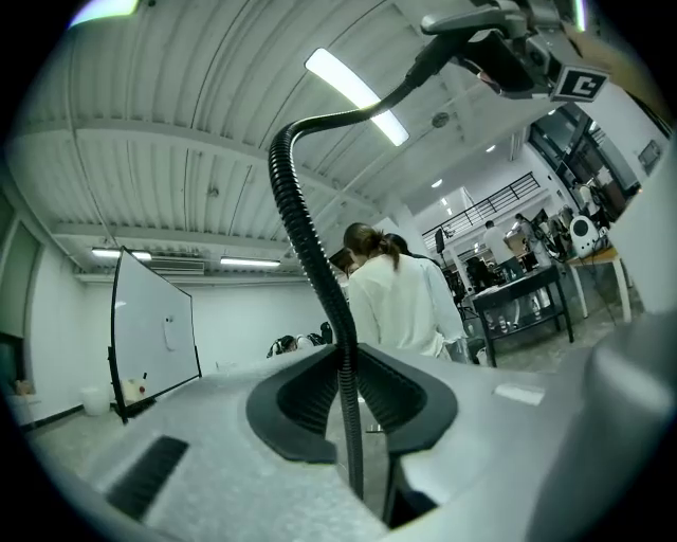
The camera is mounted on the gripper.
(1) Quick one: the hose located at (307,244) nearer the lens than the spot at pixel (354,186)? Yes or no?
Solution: Yes.
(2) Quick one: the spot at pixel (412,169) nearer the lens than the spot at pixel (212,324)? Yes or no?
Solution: Yes.
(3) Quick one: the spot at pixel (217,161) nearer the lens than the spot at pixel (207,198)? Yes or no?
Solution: Yes.
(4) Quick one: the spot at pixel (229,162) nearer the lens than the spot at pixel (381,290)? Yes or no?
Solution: No.
